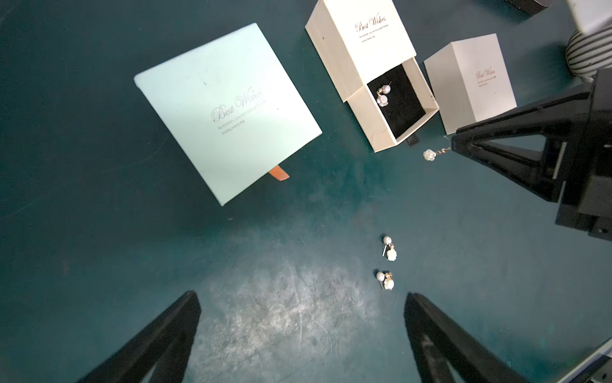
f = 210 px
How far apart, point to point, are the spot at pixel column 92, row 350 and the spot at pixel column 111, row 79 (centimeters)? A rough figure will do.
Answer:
about 17 centimetres
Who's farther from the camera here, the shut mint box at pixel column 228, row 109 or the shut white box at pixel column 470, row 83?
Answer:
the shut white box
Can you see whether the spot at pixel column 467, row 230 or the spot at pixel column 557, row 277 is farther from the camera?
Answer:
the spot at pixel column 557, row 277
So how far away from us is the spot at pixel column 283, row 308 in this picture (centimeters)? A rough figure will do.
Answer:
about 18 centimetres
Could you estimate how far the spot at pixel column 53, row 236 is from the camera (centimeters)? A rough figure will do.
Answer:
about 13 centimetres
